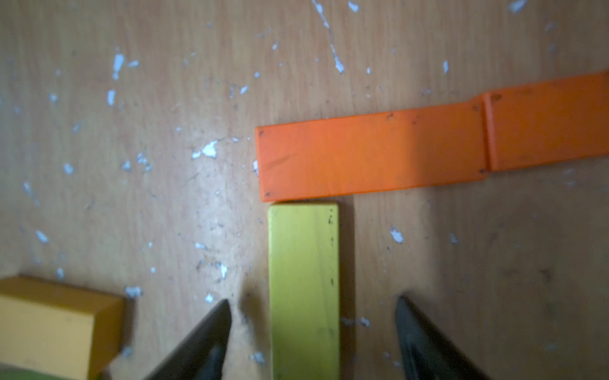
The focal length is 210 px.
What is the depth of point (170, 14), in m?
0.097
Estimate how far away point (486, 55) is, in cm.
9.0
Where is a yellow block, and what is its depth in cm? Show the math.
Position in the image: (303, 224)
Edge pixels: (269, 292), (338, 291)
Apparent span = sqrt((338 - 269)^2 + (292 - 291)^2) = 69 px
True span ≈ 2.8 cm
Depth = focal length * true span / apparent span = 210 * 2.8 / 69 = 8.5 cm
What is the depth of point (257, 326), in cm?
10.0
